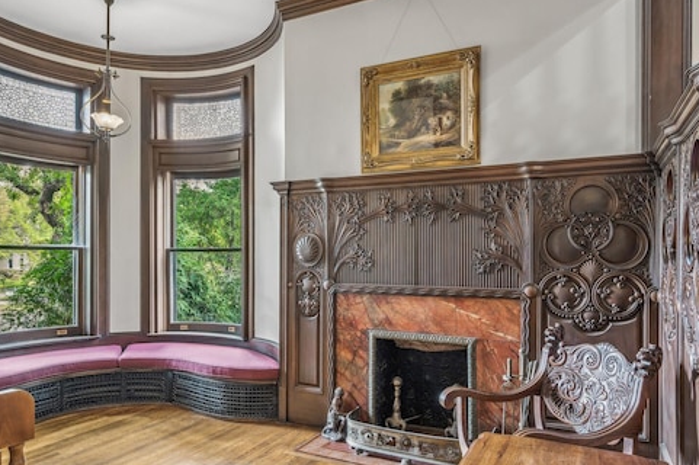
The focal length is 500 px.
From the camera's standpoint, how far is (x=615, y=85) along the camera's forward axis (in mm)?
3021

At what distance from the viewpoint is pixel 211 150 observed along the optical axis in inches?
191

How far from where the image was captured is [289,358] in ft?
12.9

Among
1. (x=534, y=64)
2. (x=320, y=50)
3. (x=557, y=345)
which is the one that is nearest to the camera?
(x=557, y=345)

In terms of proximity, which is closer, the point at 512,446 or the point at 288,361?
the point at 512,446

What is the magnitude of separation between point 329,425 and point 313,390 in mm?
328

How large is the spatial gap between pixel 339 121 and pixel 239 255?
1737 mm

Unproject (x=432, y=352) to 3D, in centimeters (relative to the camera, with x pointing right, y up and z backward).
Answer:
(59, -85, -356)

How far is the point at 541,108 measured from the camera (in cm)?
321

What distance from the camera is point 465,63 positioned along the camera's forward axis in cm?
339

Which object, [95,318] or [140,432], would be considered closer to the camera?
[140,432]

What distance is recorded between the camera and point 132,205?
4912 mm

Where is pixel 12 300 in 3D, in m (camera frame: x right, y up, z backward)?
(-2.96, -0.59, -4.33)

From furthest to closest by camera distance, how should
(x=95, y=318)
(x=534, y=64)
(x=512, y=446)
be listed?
(x=95, y=318), (x=534, y=64), (x=512, y=446)

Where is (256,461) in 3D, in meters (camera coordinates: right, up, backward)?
(-0.60, -1.48, -3.22)

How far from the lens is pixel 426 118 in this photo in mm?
3517

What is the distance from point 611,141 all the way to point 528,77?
66 cm

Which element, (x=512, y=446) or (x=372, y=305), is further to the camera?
(x=372, y=305)

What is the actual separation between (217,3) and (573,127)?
2.86m

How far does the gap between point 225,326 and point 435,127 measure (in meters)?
2.77

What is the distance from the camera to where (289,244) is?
3945 mm

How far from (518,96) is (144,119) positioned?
3586 millimetres

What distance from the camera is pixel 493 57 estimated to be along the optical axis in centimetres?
335
